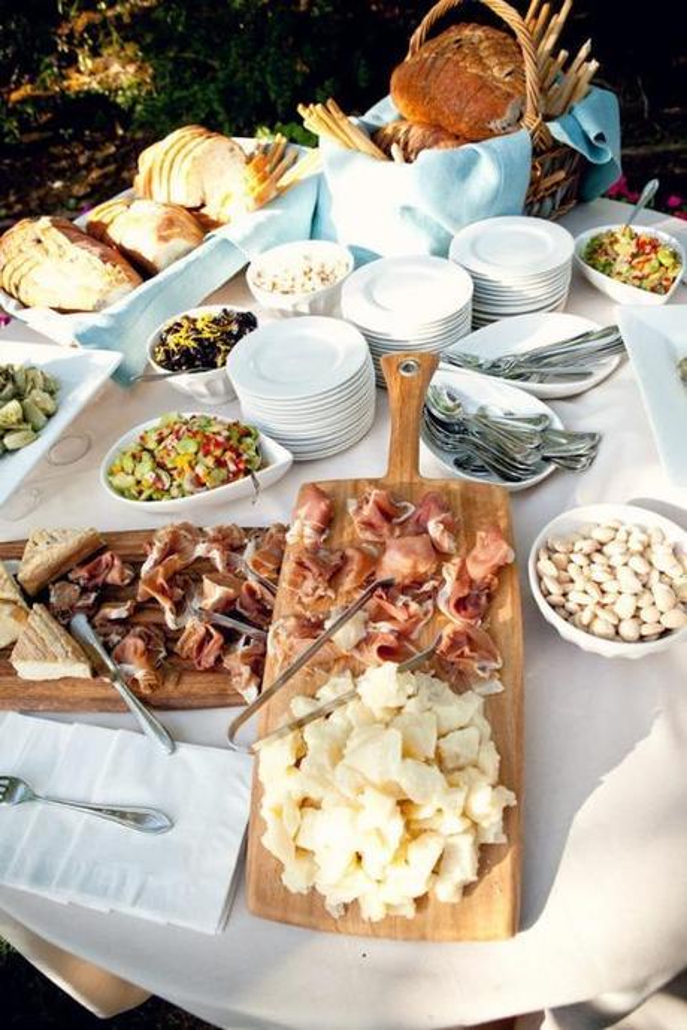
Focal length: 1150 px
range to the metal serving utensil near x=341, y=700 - 1.0 meters
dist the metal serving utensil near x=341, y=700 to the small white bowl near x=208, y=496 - 0.3 meters
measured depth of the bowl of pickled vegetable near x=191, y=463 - 1.2 meters
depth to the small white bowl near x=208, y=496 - 1.2 meters
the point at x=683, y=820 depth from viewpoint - 1.0 meters
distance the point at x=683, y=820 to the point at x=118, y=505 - 0.7 meters
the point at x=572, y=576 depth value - 1.1 meters
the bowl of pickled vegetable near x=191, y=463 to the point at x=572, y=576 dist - 0.4 meters
